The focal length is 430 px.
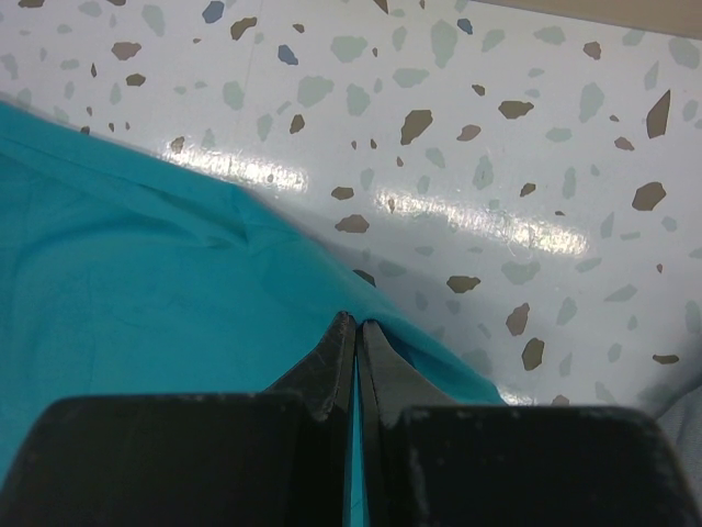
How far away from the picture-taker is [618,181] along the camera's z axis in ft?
0.809

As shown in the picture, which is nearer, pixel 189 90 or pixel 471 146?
pixel 471 146

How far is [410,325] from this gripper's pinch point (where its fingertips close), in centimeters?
12.5

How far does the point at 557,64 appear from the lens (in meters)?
0.246

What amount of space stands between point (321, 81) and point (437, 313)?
0.160 meters

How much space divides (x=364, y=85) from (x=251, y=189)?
9.6cm

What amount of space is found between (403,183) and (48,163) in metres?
0.234

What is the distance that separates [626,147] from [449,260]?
119mm

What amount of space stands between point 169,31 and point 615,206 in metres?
0.298

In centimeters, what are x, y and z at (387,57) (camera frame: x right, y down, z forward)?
(1.7, -12.8, 25.9)

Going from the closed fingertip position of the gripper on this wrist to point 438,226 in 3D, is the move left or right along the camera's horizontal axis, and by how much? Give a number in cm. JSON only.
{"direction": "right", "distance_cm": 4.9}

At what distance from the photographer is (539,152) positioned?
0.251 meters

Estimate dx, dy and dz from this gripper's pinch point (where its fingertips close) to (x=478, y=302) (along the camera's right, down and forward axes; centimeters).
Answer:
(7.4, 0.2, 11.4)

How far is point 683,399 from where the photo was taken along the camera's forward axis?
230 millimetres

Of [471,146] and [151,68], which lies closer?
[471,146]

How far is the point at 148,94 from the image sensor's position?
11.13 inches

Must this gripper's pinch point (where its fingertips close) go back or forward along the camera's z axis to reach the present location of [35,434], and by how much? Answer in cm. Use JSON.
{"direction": "back", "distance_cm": 11.6}

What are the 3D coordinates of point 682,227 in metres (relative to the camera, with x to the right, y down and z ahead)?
(0.185, -0.024, 0.244)

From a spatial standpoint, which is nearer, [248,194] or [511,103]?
[511,103]

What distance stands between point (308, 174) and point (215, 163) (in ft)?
0.207

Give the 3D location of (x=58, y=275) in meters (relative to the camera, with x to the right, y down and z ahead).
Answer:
(-0.207, 0.003, 0.294)

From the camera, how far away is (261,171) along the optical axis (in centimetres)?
27.6

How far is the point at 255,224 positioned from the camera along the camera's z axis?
26.8 centimetres

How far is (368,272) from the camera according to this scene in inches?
10.70

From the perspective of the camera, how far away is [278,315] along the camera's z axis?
27.6 cm
